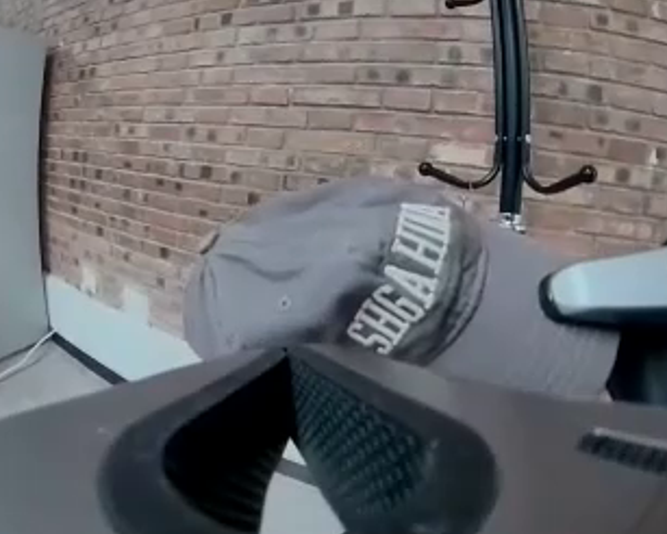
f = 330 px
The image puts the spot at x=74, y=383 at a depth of 122 centimeters.
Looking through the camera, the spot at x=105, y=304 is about 122 centimeters away.
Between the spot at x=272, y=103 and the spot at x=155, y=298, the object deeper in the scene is the spot at x=155, y=298.
